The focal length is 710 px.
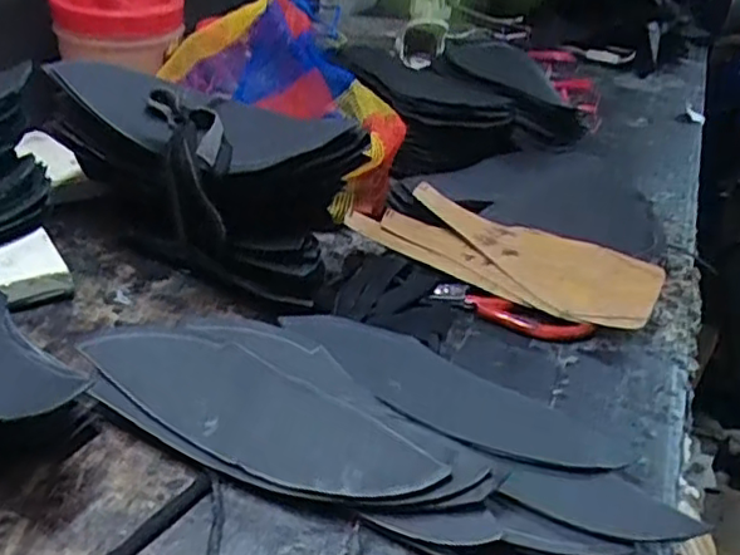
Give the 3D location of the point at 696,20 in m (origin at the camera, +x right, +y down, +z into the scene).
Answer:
(0.619, -0.487, 1.345)

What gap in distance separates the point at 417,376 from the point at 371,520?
0.363 feet

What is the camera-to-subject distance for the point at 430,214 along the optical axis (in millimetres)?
579

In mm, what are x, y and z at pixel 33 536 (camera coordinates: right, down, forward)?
(-163, 126, 344)

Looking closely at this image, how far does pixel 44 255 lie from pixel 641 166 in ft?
2.062

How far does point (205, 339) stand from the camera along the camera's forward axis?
0.436 metres

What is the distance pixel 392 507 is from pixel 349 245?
0.286 meters

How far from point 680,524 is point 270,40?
19.09 inches

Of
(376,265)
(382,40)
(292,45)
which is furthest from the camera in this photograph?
(382,40)

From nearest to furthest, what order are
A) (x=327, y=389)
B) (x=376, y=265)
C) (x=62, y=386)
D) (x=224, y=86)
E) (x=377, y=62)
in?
(x=62, y=386) → (x=327, y=389) → (x=376, y=265) → (x=224, y=86) → (x=377, y=62)

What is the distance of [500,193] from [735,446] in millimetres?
1251

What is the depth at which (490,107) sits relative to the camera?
0.703 metres

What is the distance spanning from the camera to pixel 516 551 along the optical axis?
1.128ft

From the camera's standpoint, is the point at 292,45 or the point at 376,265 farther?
the point at 292,45

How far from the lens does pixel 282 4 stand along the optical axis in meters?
0.623

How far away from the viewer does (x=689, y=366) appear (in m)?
0.514

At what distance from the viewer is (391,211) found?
1.888ft

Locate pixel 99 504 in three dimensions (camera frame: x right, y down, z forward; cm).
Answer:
(-13.8, 11.6, 36.3)

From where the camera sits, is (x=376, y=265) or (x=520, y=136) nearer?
(x=376, y=265)

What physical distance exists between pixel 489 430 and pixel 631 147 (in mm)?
566

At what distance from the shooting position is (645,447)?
1.392 ft

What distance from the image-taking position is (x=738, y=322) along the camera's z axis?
1.230m

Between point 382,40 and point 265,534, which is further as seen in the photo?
point 382,40
